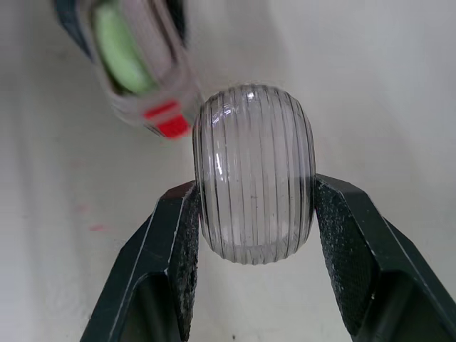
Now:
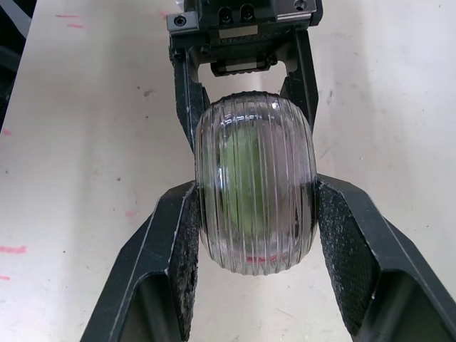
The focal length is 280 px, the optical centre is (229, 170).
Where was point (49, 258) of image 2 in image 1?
[12, 230]
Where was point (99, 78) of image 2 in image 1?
[20, 60]
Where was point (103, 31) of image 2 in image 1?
[13, 19]
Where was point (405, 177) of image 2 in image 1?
[313, 55]
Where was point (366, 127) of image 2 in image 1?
[268, 25]
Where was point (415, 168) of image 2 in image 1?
[320, 45]
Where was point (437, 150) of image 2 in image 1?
[336, 25]
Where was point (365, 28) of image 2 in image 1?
out of view
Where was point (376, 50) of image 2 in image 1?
out of view
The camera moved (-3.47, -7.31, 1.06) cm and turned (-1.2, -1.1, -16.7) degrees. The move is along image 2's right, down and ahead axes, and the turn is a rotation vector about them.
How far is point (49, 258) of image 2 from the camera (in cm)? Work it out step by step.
Same point in image 1: (12, 230)
Lens distortion: small
Corrected for the turn = (12, 230) rotated by (1.2, 1.1, 16.7) degrees = (14, 160)
Disparity in y = 160 - 258 = -98 px
Pixels from centre = 160 - 170 = -10 px
Depth = (focal length × move down - pixels from centre × move ahead) / disparity = (280 × (-7.31) - (-10) × 1.06) / (-98) = (-2046.8 - (-10.6)) / (-98) = -2036.2 / (-98) = 20.8 cm
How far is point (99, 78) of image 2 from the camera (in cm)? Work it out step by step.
Same point in image 1: (20, 60)
Lens distortion: small
Corrected for the turn = (20, 60) rotated by (1.2, 1.1, 16.7) degrees = (67, 0)
Disparity in y = 0 - 78 = -78 px
Pixels from centre = 0 - 170 = -170 px
Depth = (focal length × move down - pixels from centre × move ahead) / disparity = (280 × (-7.31) - (-170) × 1.06) / (-78) = (-2046.8 - (-180.2)) / (-78) = -1866.6 / (-78) = 23.9 cm
